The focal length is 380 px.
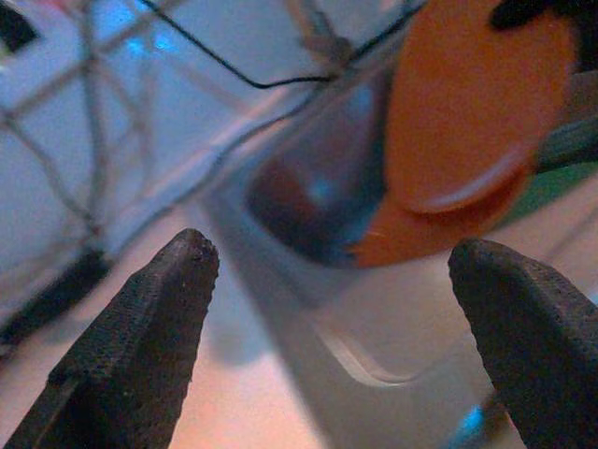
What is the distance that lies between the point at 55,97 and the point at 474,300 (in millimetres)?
508

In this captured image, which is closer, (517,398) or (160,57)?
(517,398)

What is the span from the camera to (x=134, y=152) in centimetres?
49.5

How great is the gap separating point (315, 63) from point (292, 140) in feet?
0.447

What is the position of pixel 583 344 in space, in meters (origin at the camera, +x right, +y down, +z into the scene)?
(0.046, 0.019, 0.061)

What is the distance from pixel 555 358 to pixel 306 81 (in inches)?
21.00

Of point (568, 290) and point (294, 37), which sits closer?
point (568, 290)

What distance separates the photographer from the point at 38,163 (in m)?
0.450

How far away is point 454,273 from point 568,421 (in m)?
0.043

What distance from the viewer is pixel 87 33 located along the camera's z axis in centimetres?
43.2

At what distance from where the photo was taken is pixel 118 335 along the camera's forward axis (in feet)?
0.209

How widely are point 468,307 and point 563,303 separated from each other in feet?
0.098

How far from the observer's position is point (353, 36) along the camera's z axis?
1.805 feet

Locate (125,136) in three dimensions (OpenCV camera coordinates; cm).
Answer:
(-22.6, -11.7, 48.3)

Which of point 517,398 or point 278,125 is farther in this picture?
point 278,125

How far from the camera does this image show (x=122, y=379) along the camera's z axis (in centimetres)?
6.0

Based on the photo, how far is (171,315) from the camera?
0.075m

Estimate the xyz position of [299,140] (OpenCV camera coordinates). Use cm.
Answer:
(-0.3, -10.3, 45.2)

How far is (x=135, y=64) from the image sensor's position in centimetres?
45.8

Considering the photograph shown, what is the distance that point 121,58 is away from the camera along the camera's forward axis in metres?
0.451
